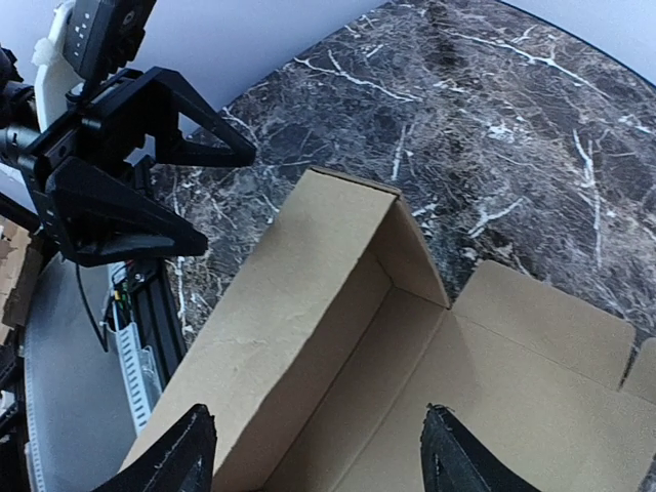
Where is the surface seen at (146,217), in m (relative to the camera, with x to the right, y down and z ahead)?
(-0.078, -0.013, 0.145)

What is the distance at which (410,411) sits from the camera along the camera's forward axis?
0.909 ft

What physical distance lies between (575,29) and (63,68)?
634 mm

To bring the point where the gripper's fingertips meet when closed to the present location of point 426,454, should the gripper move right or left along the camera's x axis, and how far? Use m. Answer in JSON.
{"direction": "right", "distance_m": 0.031}

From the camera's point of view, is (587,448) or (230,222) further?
(230,222)

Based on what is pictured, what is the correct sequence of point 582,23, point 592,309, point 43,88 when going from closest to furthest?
1. point 43,88
2. point 592,309
3. point 582,23

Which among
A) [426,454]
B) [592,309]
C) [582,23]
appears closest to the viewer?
[426,454]

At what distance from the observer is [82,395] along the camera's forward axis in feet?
1.471

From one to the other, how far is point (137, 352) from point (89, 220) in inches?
13.81

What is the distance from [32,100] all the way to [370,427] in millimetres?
358

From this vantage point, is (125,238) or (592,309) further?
(592,309)

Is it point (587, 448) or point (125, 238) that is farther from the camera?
point (587, 448)

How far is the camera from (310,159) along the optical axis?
45.3 cm

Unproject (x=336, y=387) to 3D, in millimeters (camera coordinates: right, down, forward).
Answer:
(17, 133, 314)

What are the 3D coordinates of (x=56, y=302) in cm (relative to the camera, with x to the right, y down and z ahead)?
(-54.9, 11.8, 59.0)

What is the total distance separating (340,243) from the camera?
16.4 cm

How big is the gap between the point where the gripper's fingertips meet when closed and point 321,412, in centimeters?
23.9

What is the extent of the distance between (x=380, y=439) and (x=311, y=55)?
0.596 meters

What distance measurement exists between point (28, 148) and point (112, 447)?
0.447m

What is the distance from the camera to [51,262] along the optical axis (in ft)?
2.207

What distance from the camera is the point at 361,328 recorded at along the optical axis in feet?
1.051

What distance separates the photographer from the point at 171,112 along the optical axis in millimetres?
195

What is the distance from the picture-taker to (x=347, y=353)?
318 mm

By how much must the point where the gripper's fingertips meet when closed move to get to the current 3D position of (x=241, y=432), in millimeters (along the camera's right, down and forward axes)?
(-35, 30, 46)

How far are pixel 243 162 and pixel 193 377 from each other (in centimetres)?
13.0

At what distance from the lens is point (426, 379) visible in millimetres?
284

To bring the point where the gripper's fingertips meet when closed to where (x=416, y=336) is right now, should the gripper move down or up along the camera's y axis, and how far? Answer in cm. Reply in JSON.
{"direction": "down", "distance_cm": 3.0}
